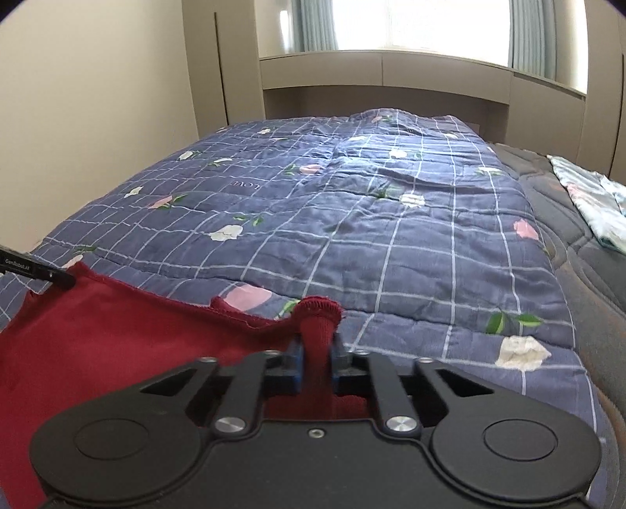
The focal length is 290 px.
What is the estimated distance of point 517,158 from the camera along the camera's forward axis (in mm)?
725

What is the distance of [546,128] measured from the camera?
1041mm

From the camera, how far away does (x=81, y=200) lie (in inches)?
42.66

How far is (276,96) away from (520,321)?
6.010 feet

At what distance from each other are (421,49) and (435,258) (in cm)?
195.1

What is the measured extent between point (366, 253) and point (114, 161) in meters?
1.562

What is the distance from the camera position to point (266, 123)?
3.373 feet

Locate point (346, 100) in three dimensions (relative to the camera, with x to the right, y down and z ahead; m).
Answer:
(0.178, -1.015, 1.540)

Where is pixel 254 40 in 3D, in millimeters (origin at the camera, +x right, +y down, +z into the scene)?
(-361, -1319, 1271)

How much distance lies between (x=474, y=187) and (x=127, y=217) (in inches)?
24.40

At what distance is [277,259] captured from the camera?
308mm

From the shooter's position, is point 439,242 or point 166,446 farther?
point 439,242

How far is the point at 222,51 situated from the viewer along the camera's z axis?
4.441 feet

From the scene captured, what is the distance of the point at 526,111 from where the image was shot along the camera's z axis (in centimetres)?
104.4

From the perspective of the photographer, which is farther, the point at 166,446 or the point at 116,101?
the point at 116,101

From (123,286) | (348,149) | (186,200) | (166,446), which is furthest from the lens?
(348,149)

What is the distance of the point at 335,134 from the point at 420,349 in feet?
2.457

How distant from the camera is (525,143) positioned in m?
1.145

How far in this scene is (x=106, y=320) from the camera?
23.4cm

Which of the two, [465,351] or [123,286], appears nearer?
[465,351]

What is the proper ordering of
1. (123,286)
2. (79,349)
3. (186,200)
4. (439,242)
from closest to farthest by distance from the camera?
1. (79,349)
2. (123,286)
3. (439,242)
4. (186,200)

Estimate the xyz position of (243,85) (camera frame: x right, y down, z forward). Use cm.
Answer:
(-43.9, -110.8, 147.0)

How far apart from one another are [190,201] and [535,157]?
1070 millimetres
